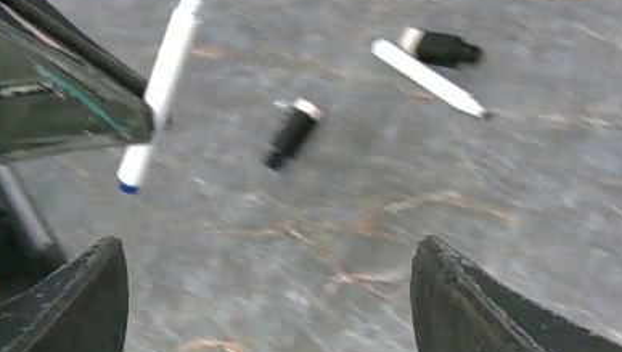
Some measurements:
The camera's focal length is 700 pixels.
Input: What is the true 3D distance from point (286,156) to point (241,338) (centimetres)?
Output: 9.7 centimeters
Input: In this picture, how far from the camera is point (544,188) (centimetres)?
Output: 28.4 centimeters
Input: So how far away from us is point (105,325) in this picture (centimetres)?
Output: 12.2 centimeters
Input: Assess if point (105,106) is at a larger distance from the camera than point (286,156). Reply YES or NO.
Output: NO
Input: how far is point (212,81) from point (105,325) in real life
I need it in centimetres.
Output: 33.4 centimeters
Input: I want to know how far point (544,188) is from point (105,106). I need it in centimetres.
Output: 17.4 centimeters
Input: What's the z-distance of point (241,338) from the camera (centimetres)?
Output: 33.2 centimeters
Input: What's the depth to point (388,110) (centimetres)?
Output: 35.0 centimeters
